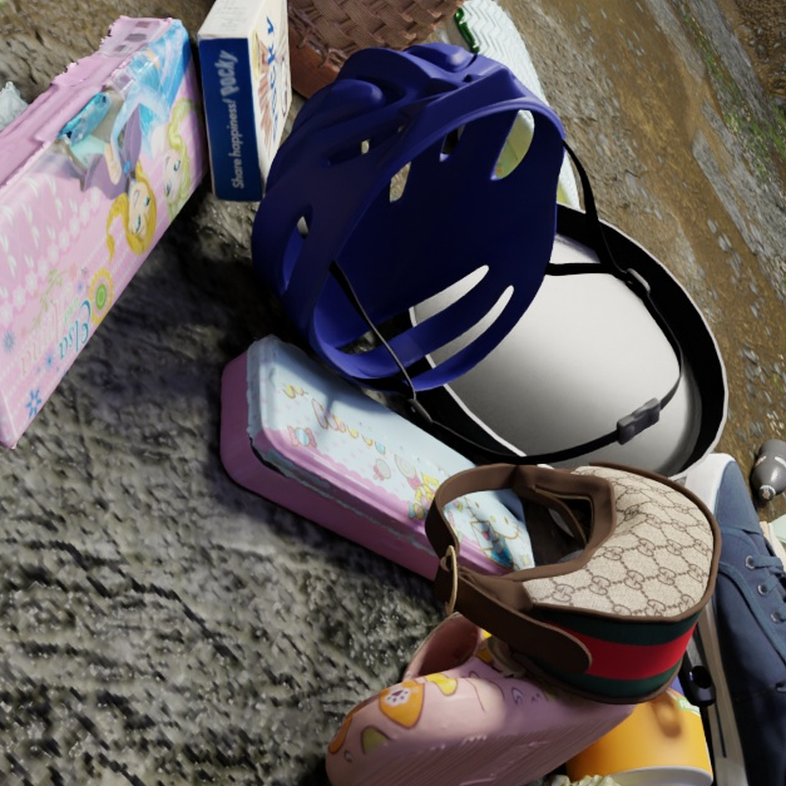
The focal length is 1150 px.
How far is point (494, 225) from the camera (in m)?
0.47
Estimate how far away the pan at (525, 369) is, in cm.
69.7
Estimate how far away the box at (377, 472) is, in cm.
59.7
